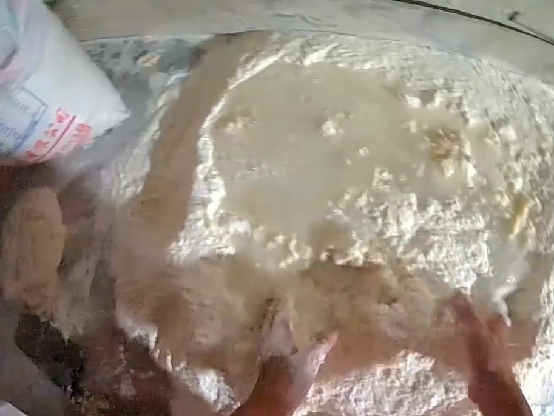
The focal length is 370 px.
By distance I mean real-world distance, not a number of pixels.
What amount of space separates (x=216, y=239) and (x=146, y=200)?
16.1 cm

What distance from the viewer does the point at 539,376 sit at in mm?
412

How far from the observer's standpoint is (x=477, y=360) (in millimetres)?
332

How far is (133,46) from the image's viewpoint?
25.14 inches

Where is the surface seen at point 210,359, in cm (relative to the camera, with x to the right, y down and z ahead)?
(-9.2, 20.2, 46.9)

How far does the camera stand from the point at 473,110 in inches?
17.89

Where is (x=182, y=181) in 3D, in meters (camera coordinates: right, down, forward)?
(-0.145, -0.043, 0.560)

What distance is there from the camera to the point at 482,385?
321mm

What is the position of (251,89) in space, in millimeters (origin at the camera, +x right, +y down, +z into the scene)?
(-38, -171, 519)

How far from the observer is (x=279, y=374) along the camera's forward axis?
35.8cm

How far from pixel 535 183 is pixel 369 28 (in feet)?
1.039

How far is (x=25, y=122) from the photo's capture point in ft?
1.557

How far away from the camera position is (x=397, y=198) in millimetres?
465

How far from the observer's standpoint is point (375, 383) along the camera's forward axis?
17.11 inches
